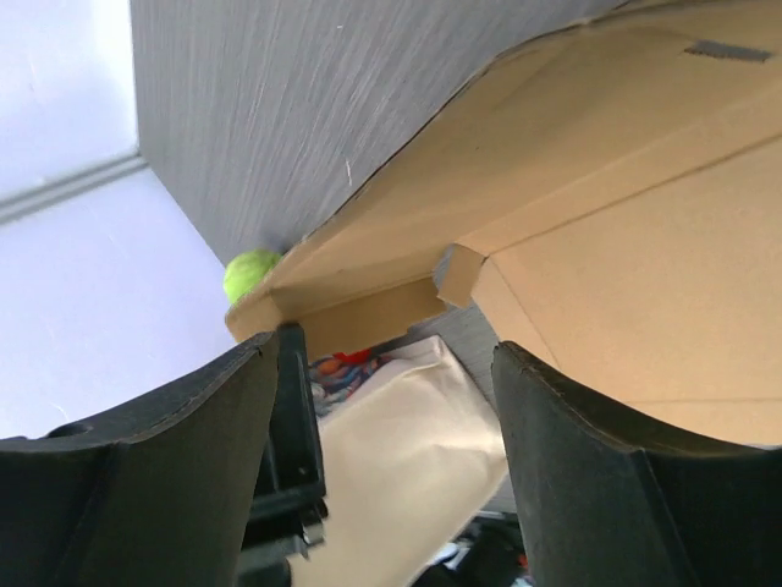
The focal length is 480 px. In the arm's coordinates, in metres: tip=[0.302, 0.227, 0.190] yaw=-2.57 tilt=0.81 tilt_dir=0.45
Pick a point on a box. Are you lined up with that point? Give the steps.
Box: pixel (599, 177)
Going straight down, the gripper lands at: (631, 166)
Gap right in the image ~ -0.011 m
Gap up in the image ~ -0.010 m
Image right, in the arm's axes = (cos(yaw), sin(yaw)) = (cos(-2.57), sin(-2.57)) = (-0.841, -0.541)
Image up, in the arm's axes = (-sin(yaw), cos(yaw)) = (0.541, -0.841)
Move = gap right * image right + gap up * image up = -0.011 * (-0.841, -0.541) + (-0.010) * (0.541, -0.841) = (0.004, 0.014) m
New position = tip + move = (0.302, 0.227) + (0.004, 0.014) = (0.306, 0.241) m
Length of the move = sqrt(0.004**2 + 0.014**2) = 0.015 m
Lined up (within 0.02 m)? 0.015 < 0.02, so yes
